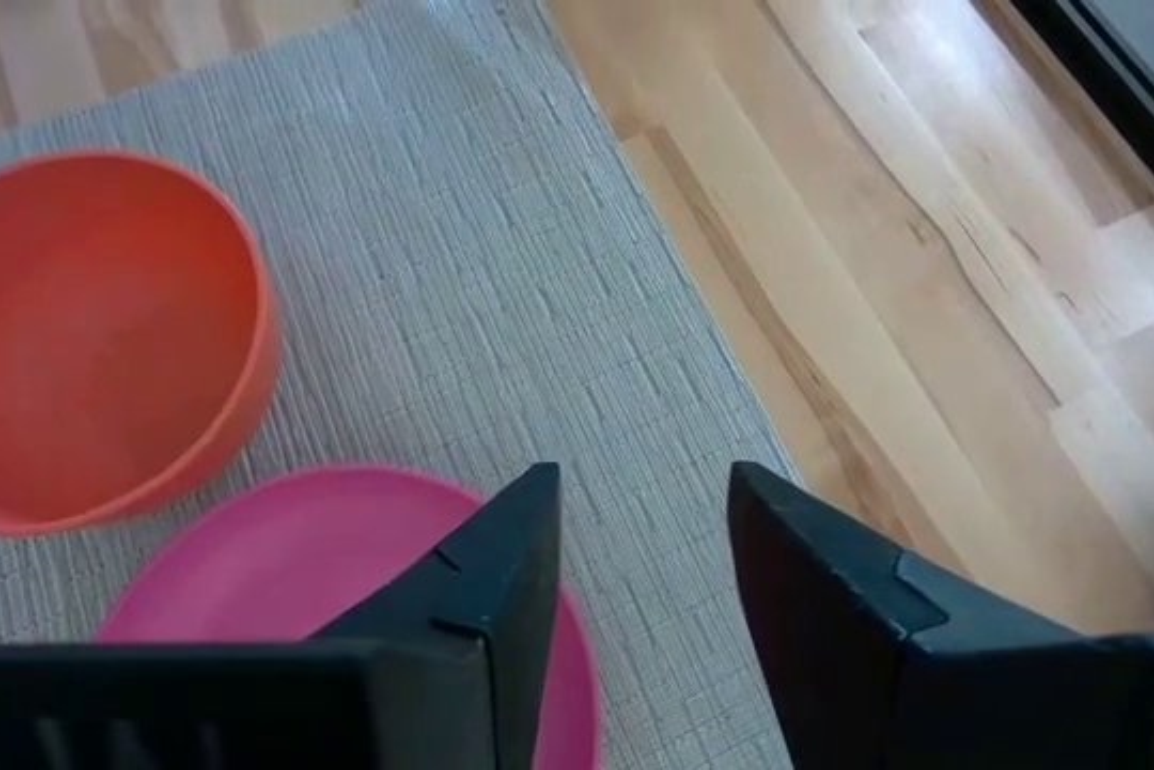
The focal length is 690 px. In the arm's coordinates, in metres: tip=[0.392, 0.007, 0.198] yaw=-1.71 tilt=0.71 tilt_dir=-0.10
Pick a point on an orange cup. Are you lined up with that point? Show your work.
Orange cup: at (97, 339)
Spot straight below the gripper: (635, 590)
Error right in the image ≈ -0.236 m
Error up in the image ≈ 0.102 m
Image right, in the arm's axes = (cos(yaw), sin(yaw)) = (cos(-1.71), sin(-1.71)) = (-0.139, -0.990)
Image up, in the arm's axes = (-sin(yaw), cos(yaw)) = (0.990, -0.139)
Move = error right × image right + error up × image up = -0.236 × (-0.139, -0.990) + 0.102 × (0.990, -0.139) = (0.134, 0.219) m
Target = tip + move = (0.392, 0.007) + (0.134, 0.219) = (0.526, 0.226) m
Length of the move = √(0.134² + 0.219²) = 0.257 m
Lined up (within 0.02 m)? 0.257 ≥ 0.02, so no
